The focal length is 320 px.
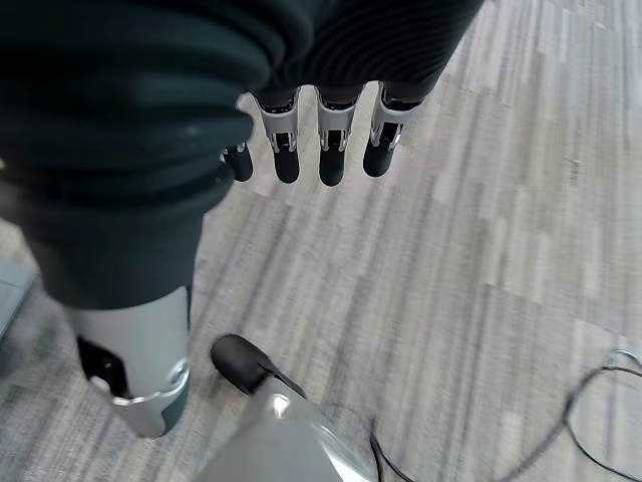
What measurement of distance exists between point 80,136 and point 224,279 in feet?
1.70

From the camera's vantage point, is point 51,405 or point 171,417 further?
point 51,405

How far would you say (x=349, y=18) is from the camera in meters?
0.07

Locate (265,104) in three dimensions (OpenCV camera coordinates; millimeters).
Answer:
(-16, -61, 129)

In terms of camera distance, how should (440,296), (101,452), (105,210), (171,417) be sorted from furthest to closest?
(440,296)
(101,452)
(171,417)
(105,210)

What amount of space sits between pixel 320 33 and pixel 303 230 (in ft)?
1.74

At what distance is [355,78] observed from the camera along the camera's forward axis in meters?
0.09

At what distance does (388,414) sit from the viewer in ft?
1.75

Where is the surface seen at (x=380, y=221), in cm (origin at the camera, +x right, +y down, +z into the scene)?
(14.9, -6.7, 62.7)

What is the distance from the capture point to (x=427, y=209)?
646 millimetres

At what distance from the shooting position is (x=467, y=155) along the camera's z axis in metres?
0.70

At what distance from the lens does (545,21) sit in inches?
32.28

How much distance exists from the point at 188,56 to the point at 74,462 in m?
0.58

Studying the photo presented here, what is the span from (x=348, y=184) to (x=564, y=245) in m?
0.47

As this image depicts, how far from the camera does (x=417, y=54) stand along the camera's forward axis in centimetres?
8.4

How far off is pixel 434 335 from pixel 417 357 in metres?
0.05

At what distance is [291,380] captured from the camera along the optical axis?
518mm

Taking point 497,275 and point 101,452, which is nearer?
point 101,452

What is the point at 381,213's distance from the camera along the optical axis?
2.070 feet

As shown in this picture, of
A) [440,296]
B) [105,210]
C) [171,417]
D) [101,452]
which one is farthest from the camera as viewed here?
[440,296]

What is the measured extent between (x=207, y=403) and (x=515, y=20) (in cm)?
112.7

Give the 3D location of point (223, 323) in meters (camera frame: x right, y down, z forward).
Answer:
(-0.137, 0.114, 0.526)

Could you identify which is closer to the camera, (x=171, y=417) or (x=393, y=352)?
(x=171, y=417)
